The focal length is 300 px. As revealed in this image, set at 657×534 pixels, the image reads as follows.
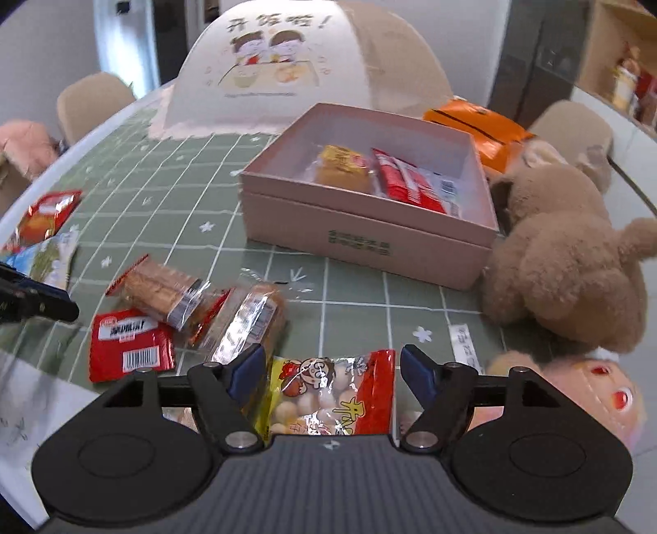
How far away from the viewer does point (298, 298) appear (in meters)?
0.213

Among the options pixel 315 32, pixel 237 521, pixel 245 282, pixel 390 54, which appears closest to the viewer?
pixel 237 521

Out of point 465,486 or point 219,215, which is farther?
point 219,215

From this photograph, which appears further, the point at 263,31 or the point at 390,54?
the point at 390,54

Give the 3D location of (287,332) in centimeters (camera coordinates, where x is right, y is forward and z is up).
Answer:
(-2.8, 19.1, -3.5)

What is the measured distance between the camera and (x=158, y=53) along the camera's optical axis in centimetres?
210.1

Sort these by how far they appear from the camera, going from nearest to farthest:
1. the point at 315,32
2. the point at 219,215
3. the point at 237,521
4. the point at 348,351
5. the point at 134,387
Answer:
the point at 237,521 < the point at 134,387 < the point at 348,351 < the point at 219,215 < the point at 315,32

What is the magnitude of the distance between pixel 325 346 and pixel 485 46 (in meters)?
2.144

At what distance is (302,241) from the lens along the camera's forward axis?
0.237m

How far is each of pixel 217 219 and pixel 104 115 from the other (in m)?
1.060

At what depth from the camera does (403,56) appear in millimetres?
522

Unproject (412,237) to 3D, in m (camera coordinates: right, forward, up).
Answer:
(0.055, 0.205, 0.027)

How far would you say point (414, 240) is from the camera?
207mm

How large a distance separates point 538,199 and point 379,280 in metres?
0.161

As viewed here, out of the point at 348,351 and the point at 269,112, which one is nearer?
the point at 348,351

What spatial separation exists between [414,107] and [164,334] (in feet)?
1.931

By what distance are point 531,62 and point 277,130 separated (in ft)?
5.642

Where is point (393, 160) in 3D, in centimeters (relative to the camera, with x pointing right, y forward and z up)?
(7.1, 33.1, 13.3)

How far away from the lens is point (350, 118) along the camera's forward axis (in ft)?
1.081

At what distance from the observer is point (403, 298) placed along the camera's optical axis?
0.219 metres

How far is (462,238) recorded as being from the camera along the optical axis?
0.195 metres

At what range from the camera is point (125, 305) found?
0.628 feet

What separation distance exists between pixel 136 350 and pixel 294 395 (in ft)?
0.354
